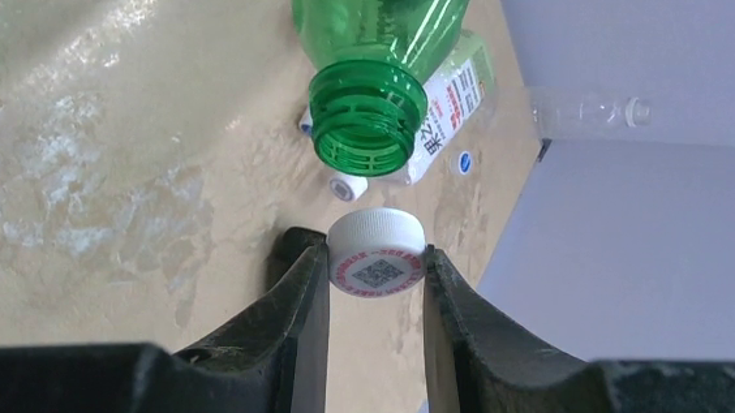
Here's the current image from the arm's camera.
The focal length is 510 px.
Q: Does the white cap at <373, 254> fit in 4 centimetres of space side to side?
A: yes
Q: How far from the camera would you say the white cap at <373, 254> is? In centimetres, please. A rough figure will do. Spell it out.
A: fourteen centimetres
